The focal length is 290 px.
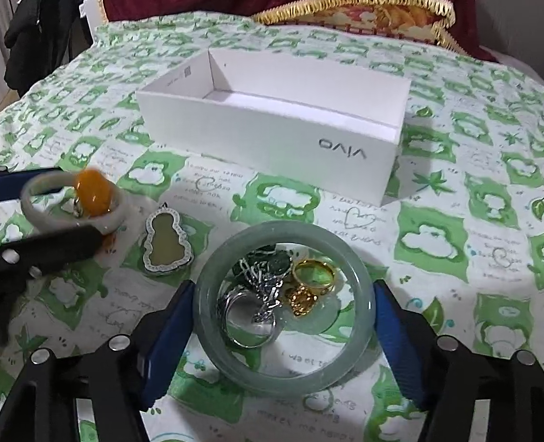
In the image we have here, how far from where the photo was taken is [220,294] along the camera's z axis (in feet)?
0.413

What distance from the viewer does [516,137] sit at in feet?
0.668

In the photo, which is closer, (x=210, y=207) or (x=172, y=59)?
(x=210, y=207)

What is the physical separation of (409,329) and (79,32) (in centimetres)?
127.0

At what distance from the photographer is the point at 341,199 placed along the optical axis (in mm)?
170

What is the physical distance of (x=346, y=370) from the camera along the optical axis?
0.099 metres

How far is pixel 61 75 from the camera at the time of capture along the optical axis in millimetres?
393

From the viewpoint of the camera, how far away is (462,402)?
47 millimetres

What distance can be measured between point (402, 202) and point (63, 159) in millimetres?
280

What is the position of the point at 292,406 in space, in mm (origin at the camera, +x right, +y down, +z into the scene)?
(7, 74, 100)

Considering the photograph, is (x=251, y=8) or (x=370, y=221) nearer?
(x=370, y=221)

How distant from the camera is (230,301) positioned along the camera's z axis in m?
0.127

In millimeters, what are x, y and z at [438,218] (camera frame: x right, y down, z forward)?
(99, -1, 155)

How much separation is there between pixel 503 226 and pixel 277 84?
8.23 inches

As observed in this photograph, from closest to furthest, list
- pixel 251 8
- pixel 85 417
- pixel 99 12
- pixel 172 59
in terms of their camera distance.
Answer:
pixel 85 417, pixel 172 59, pixel 251 8, pixel 99 12

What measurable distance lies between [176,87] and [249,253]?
16.9 cm

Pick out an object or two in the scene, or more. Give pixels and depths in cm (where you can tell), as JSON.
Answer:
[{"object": "box", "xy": [276, 127], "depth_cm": 15.4}, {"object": "bangle", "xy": [282, 308]}]

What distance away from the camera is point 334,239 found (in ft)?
0.393
